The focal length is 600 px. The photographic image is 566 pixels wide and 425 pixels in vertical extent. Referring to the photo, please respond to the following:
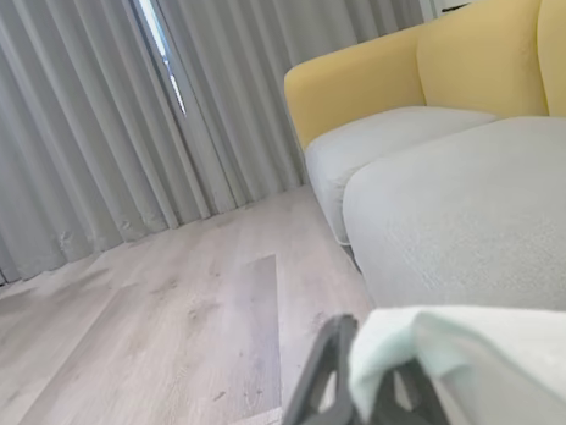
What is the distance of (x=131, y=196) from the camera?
362.1 cm

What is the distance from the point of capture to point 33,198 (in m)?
3.610

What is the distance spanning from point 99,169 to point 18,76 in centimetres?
62.1

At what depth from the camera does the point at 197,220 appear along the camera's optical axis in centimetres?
364.5

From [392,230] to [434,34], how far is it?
1.633 metres

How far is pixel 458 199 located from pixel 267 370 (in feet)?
2.290

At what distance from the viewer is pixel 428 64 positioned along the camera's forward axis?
2.468 metres

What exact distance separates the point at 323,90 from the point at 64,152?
165.4 centimetres

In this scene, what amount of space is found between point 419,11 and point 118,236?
216.4 cm

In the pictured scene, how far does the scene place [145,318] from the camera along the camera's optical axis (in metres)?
2.113

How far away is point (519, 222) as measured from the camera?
0.694 m

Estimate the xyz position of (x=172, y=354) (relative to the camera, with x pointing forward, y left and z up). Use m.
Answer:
(1.676, 0.305, -0.397)

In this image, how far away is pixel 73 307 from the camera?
8.516ft

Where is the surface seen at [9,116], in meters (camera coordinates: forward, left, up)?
(3.533, 1.478, 0.509)

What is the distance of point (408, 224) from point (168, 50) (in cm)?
284.5

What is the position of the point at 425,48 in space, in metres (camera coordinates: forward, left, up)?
(2.465, -0.582, 0.666)

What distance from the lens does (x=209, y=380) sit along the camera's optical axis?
1431mm

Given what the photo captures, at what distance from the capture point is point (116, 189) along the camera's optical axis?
3.620 metres
